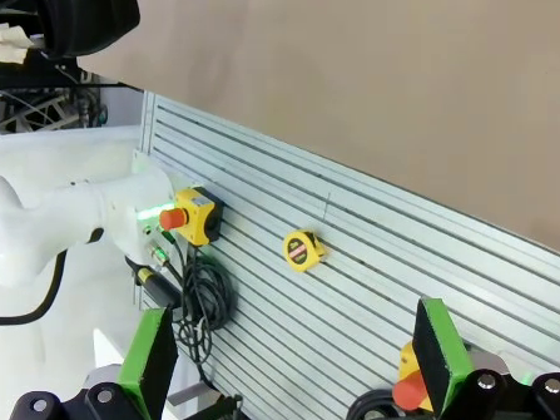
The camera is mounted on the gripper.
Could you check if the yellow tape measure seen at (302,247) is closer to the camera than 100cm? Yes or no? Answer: yes
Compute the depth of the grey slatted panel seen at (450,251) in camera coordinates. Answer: approx. 51.7cm
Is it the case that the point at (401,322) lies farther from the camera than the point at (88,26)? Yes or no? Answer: yes
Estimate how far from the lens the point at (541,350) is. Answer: approx. 44.8cm
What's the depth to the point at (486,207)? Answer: approx. 34.4cm
